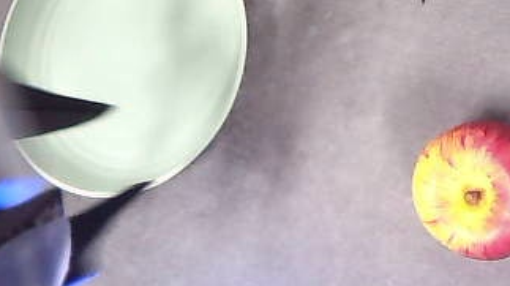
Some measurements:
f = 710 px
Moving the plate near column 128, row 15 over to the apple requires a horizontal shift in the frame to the right.
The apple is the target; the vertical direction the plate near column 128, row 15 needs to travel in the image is down.
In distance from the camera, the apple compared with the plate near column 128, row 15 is closer.
